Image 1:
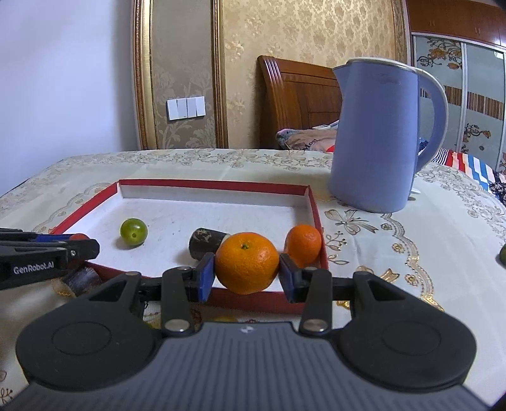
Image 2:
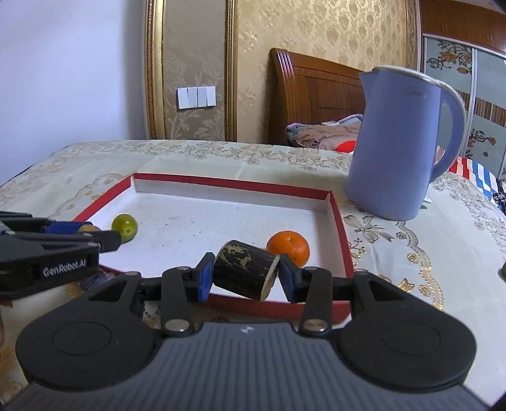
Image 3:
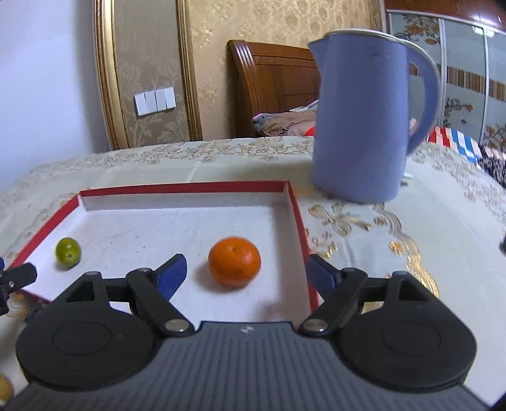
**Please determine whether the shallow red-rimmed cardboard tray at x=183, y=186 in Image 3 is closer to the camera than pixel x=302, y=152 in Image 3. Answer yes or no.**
Yes.

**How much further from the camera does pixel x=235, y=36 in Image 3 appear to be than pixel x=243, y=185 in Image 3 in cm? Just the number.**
73.4

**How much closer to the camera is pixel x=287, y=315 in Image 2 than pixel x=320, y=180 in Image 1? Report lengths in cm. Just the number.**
26.0

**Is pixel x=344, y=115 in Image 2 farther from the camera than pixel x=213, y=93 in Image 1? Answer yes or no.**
Yes.

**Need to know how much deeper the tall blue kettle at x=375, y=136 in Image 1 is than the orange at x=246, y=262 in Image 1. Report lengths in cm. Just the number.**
17.1

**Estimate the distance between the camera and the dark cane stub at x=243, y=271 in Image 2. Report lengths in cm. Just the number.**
12.2

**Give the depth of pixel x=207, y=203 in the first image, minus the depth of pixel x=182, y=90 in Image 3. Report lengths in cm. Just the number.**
-57.9

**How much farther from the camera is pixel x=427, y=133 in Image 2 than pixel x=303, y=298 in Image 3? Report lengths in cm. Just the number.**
8.6

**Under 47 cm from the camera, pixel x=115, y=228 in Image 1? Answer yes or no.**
Yes.

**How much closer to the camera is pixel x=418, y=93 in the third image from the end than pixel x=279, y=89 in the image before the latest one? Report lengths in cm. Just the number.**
87.6

